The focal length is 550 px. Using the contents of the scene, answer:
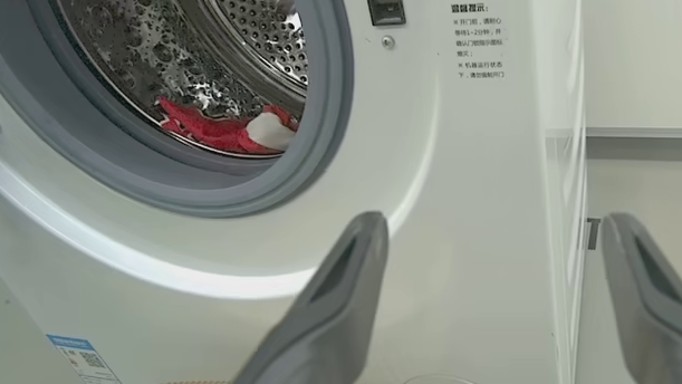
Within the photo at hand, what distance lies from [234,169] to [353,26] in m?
0.210

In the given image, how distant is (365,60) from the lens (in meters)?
0.361

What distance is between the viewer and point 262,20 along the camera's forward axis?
804 mm

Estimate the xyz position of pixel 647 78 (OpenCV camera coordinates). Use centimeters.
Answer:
(49.2, -19.0, 81.1)

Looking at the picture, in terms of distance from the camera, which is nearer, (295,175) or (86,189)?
(295,175)

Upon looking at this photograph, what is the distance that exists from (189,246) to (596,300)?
0.493m

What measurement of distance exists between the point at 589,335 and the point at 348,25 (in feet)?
1.603

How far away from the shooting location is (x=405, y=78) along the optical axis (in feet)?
1.157

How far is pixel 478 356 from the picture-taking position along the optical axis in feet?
1.453

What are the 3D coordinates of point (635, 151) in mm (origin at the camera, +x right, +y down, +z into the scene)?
(562, -84, 966)

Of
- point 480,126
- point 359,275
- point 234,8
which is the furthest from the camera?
point 234,8

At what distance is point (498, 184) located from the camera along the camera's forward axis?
13.66 inches

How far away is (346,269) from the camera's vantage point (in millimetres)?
95

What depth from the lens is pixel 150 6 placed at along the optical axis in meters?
0.761

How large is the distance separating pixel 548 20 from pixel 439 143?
10.0 cm

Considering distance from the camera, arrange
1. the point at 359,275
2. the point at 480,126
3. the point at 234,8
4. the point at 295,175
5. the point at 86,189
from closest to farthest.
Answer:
the point at 359,275 → the point at 480,126 → the point at 295,175 → the point at 86,189 → the point at 234,8

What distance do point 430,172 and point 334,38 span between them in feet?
0.339

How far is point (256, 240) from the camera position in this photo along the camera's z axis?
1.594 feet

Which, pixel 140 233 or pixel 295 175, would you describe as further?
pixel 140 233

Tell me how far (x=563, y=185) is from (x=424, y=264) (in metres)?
0.127

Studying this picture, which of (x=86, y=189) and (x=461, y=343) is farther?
(x=86, y=189)

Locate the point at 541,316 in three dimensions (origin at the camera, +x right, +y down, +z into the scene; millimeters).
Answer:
(151, 95, 392)

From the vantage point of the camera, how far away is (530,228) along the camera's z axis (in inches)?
13.95
